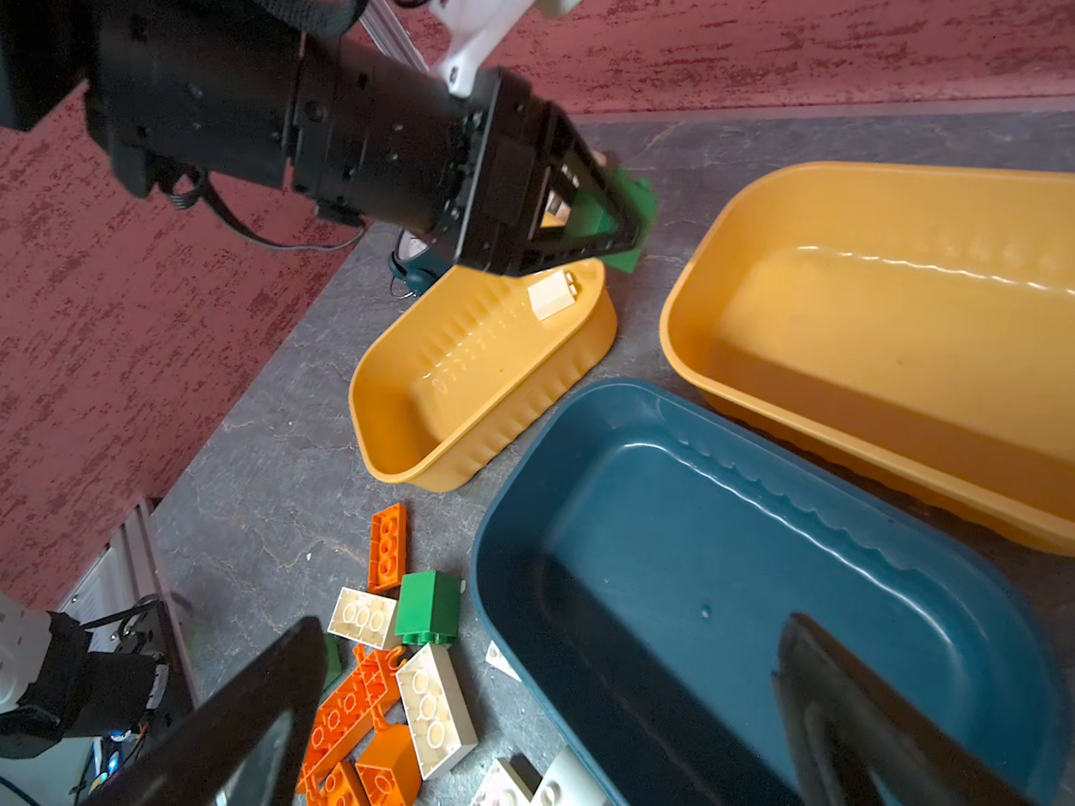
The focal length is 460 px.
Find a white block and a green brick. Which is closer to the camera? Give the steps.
White block: at (439, 722), depth ≈ 29.4 cm
Green brick: at (430, 590), depth ≈ 33.1 cm
Compare the depths: 29.4 < 33.1
Closer: white block
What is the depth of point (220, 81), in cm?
14.2
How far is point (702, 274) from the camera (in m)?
0.314
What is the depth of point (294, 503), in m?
0.500
